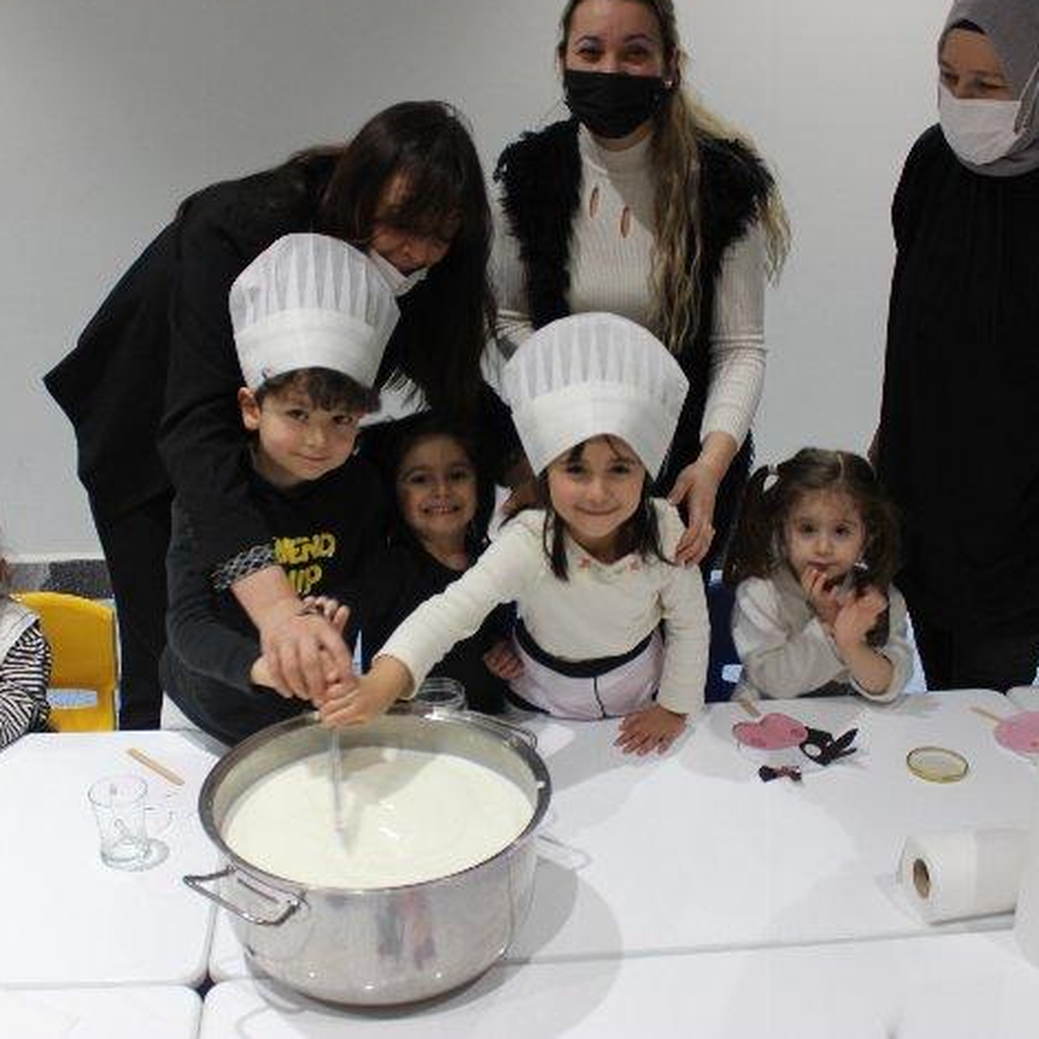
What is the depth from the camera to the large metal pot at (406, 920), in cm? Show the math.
Edge pixels: (182, 879), (533, 879)
Physical size across the line of sight ≈ 32.0 cm
Size in the image = 533 - 182 = 351 px
Focal length ≈ 1160 px
Distance = focal length · physical size / size in the image = 1160 · 32.0 / 351 = 105.8 cm
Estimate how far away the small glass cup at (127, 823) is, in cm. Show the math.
Edge pixels: (117, 775), (137, 872)
Physical size across the line of sight ≈ 11.7 cm
Size in the image = √((137 - 117)² + (872 - 775)²) = 99 px
Distance = focal length · physical size / size in the image = 1160 · 11.7 / 99 = 137.1 cm
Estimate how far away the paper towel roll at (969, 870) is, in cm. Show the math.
Edge pixels: (898, 874), (1022, 874)
Physical size across the line of sight ≈ 13.2 cm
Size in the image = 1022 - 898 = 124 px
Distance = focal length · physical size / size in the image = 1160 · 13.2 / 124 = 123.5 cm
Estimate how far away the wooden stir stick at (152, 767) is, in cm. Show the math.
Edge pixels: (127, 749), (184, 785)
Physical size across the line of sight ≈ 8.9 cm
Size in the image = √((184 - 127)² + (785 - 749)²) = 67 px
Distance = focal length · physical size / size in the image = 1160 · 8.9 / 67 = 154.1 cm
